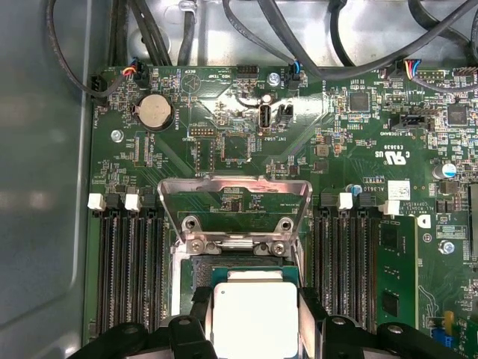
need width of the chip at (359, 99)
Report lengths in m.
Just about 0.011 meters.
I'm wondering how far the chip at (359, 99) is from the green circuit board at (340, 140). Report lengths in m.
They're about 0.028 meters apart.
